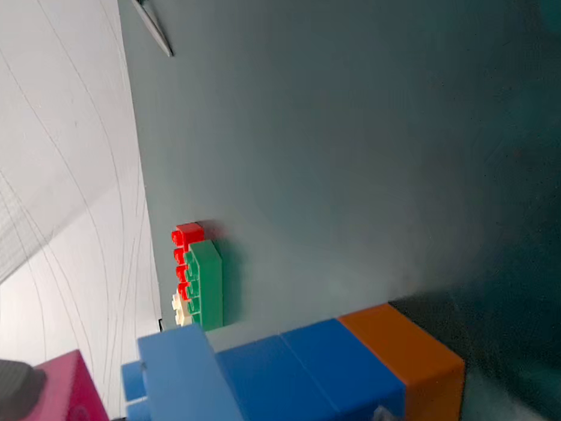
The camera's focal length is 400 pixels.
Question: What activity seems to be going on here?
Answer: Building with toy bricks

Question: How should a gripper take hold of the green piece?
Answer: Gently, by its smooth flat sides

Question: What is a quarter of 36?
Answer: Nine

Question: Say the depth of the orange brick at (x=424, y=376). (in inches)
Answer: 4.0

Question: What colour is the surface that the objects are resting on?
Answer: The surface is a dark greyish green.

